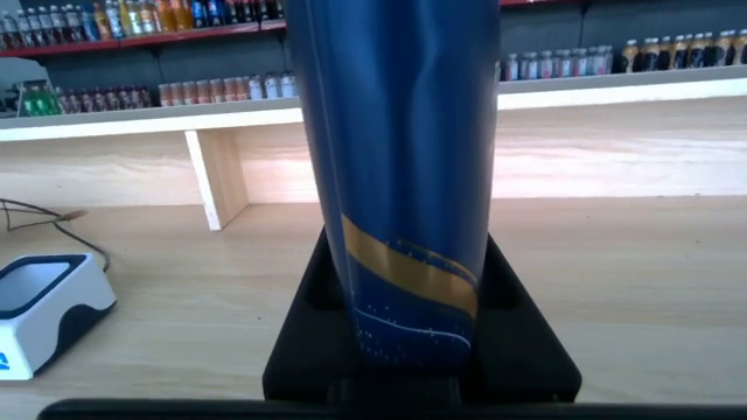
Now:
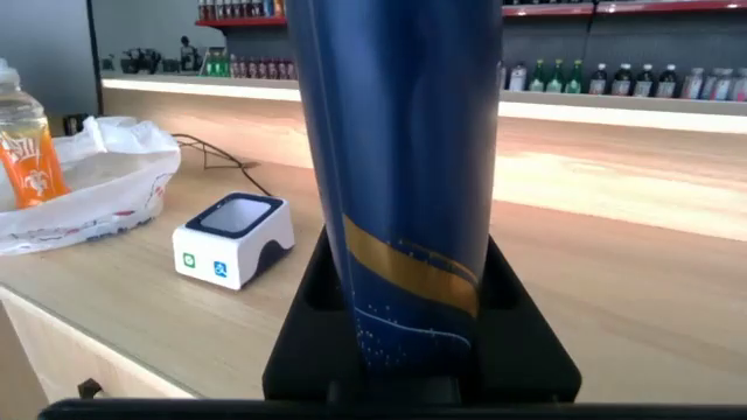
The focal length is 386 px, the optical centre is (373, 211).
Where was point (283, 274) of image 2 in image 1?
[103, 342]
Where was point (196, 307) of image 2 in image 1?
out of view
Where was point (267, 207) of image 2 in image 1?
[65, 266]
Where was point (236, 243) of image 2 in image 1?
[14, 322]
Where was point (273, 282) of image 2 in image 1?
[86, 356]
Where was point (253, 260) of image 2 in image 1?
[50, 336]
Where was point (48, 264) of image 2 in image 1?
out of view
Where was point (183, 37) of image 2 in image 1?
out of view
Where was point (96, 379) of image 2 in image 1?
out of view
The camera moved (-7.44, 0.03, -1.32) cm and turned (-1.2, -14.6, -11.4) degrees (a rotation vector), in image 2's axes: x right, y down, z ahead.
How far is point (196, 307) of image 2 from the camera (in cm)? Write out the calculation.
Same point in image 1: out of view, so can't triangulate
Depth ≈ 36.8 cm
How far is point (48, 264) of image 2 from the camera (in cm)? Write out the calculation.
Same point in image 1: out of view, so can't triangulate
Depth ≈ 44.4 cm
